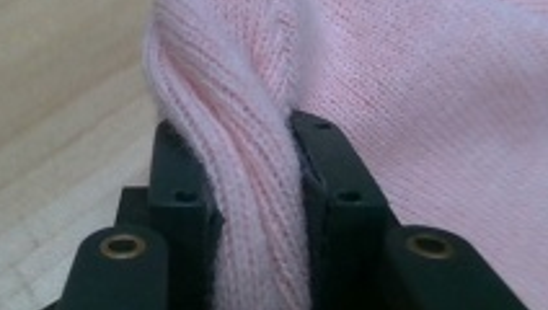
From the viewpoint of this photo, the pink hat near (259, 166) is 9.2 cm away.
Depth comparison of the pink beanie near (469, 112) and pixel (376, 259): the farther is the pink beanie near (469, 112).
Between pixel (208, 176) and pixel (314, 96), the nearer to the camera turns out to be pixel (208, 176).
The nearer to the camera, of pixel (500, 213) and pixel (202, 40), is pixel (202, 40).
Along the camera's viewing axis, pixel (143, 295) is 6.3 cm out.
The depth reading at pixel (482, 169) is 16.1 cm.
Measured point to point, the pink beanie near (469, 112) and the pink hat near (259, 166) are 8.8 cm apart.
